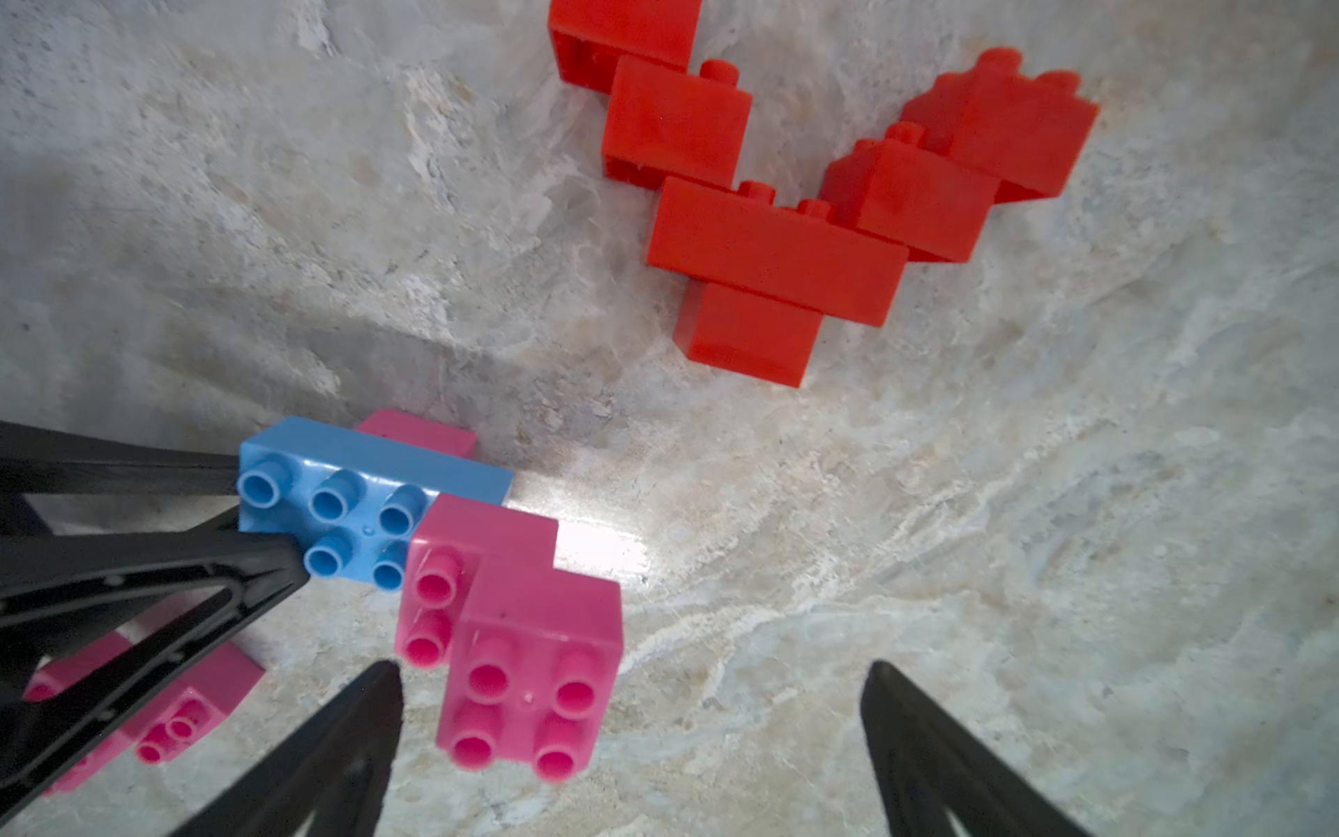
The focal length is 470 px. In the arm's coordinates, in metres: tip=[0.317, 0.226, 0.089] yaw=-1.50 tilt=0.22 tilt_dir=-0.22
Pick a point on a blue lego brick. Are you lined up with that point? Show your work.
Blue lego brick: at (337, 486)
Going straight down, the gripper lands at: (631, 512)
Gap right in the picture ≈ -0.073 m
Gap up in the picture ≈ 0.029 m
Picture right, in the arm's axes = (cos(yaw), sin(yaw)) = (cos(-1.50), sin(-1.50)) = (0.071, -0.997)
Picture up, in the arm's axes = (-sin(yaw), cos(yaw)) = (0.997, 0.071)
Move = gap right × picture right + gap up × picture up = -0.073 × (0.071, -0.997) + 0.029 × (0.997, 0.071) = (0.024, 0.075) m
New position = tip + move = (0.317, 0.226) + (0.024, 0.075) = (0.341, 0.301) m
Distance to move = √(0.024² + 0.075²) = 0.079 m
Lined up (within 0.02 m)? 0.079 ≥ 0.02, so no
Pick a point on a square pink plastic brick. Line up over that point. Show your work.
Square pink plastic brick: at (537, 655)
Going straight down, the gripper lands at: (631, 512)
Gap right in the picture ≈ -0.020 m
Gap up in the picture ≈ 0.010 m (measured parallel to the ground, though from here the point appears below the landing spot)
Picture right, in the arm's axes = (cos(yaw), sin(yaw)) = (cos(-1.50), sin(-1.50)) = (0.071, -0.997)
Picture up, in the arm's axes = (-sin(yaw), cos(yaw)) = (0.997, 0.071)
Move = gap right × picture right + gap up × picture up = -0.020 × (0.071, -0.997) + 0.010 × (0.997, 0.071) = (0.009, 0.021) m
New position = tip + move = (0.317, 0.226) + (0.009, 0.021) = (0.326, 0.247) m
Distance to move = √(0.009² + 0.021²) = 0.023 m
Already lined up (within 0.02 m)? 0.023 ≥ 0.02, so no
